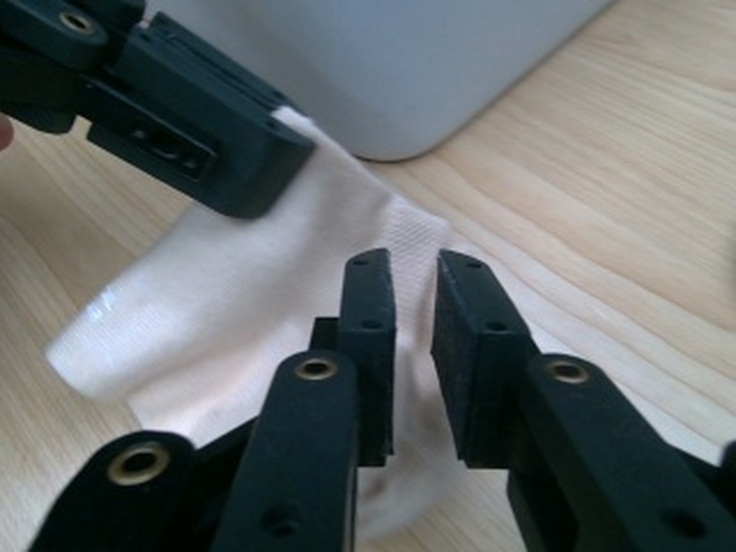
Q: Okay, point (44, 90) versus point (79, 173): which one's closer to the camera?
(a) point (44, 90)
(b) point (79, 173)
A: a
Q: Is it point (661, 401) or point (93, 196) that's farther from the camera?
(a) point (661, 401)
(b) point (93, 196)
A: b
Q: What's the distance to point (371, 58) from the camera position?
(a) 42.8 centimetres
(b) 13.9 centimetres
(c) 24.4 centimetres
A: b
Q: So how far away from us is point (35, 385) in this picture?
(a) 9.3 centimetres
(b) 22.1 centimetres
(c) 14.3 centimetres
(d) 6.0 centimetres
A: c
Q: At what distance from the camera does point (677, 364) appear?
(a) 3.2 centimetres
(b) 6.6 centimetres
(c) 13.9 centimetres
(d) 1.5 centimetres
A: c
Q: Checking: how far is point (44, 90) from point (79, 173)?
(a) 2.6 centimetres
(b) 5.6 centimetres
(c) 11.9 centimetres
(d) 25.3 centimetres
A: c
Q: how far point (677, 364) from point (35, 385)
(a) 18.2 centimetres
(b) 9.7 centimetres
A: a
